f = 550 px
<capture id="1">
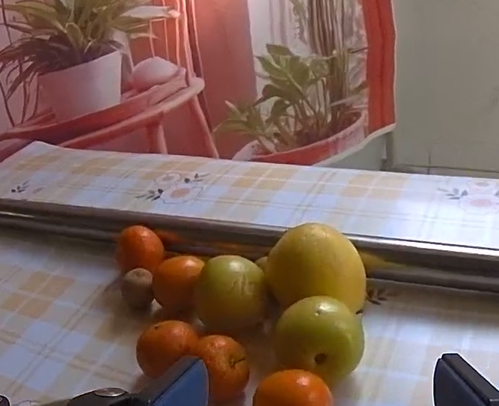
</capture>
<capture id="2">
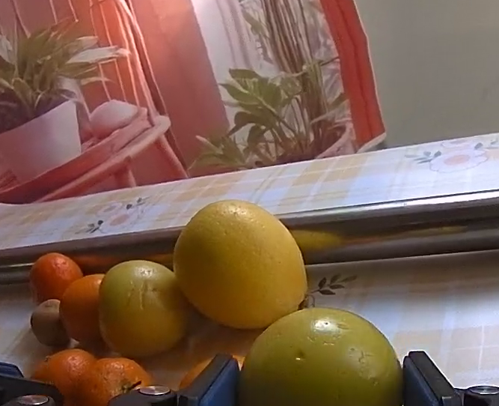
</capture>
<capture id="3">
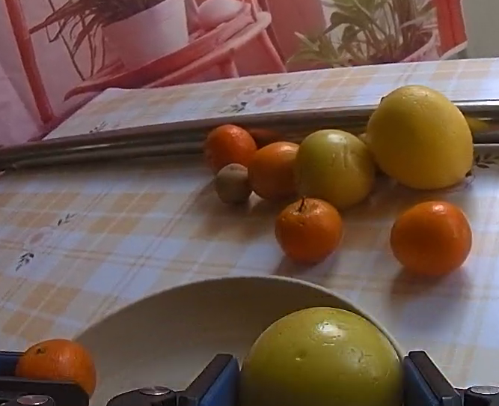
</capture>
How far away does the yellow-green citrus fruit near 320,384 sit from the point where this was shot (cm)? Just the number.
12.0
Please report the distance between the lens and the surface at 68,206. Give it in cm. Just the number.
46.1
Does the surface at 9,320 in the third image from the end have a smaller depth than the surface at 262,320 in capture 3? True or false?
false
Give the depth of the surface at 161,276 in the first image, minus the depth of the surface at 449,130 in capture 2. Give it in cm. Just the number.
-92.5
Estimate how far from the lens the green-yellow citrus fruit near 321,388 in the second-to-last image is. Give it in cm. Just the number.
12.0
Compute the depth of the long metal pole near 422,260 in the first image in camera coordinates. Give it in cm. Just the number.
32.9
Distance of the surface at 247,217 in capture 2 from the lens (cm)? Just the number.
24.0
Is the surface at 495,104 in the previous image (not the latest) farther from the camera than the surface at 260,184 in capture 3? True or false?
true
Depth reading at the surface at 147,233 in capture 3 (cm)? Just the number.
37.8
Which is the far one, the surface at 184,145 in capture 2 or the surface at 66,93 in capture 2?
surface at 184,145 in capture 2
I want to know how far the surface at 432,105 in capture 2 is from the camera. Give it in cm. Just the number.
126.9
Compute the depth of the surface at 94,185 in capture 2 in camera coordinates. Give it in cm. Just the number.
84.9
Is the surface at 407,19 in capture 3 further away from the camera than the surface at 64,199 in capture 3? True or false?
true
